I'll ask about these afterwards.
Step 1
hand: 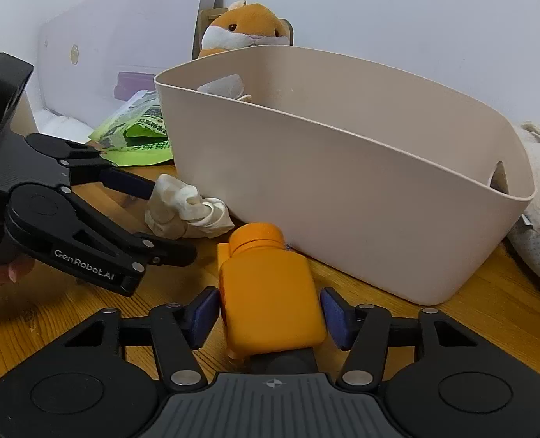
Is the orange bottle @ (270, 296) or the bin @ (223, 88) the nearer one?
the orange bottle

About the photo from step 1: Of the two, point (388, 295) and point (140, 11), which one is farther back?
point (140, 11)

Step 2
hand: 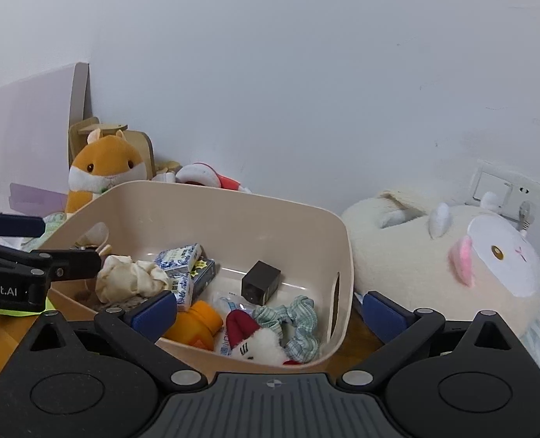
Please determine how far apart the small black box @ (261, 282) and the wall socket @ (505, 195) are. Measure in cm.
46.2 cm

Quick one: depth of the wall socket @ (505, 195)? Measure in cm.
40.4 cm

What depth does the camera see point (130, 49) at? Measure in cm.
45.5 cm

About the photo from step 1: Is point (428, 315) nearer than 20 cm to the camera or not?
yep

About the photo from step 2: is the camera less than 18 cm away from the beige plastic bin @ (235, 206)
nope

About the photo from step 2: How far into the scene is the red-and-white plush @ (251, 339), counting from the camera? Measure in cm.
24.8 cm

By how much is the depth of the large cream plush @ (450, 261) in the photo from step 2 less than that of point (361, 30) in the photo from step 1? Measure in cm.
17.3 cm

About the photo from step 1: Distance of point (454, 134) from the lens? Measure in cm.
26.1 cm

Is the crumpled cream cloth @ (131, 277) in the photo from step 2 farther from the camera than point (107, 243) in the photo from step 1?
yep

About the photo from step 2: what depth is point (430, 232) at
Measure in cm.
27.2 cm

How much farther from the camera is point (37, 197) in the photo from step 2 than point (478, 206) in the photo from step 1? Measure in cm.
46.7 cm

